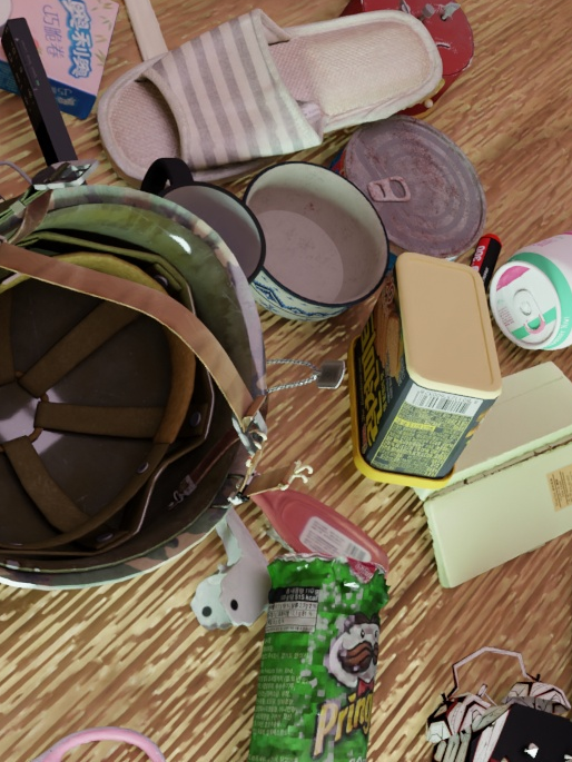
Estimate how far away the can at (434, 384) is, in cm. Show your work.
Edge pixels: (413, 252), (423, 487)
Physical size ≈ 16.3 cm
Apparent size = sqrt((423 - 413)^2 + (487 - 252)^2) = 235 px
Focal length ≈ 1020 px
Distance from the camera = focal length * physical size / apparent size = 1020 * 16.3 / 235 = 70.7 cm
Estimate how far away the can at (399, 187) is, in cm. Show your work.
Edge pixels: (363, 124), (462, 255)
Physical size ≈ 13.2 cm
Apparent size = sqrt((462 - 363)^2 + (255 - 124)^2) = 164 px
Distance from the camera = focal length * physical size / apparent size = 1020 * 13.2 / 164 = 82.1 cm
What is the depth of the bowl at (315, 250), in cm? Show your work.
Edge pixels: (313, 163), (313, 321)
Physical size ≈ 11.4 cm
Apparent size = 321 - 163 = 158 px
Distance from the camera = focal length * physical size / apparent size = 1020 * 11.4 / 158 = 73.6 cm
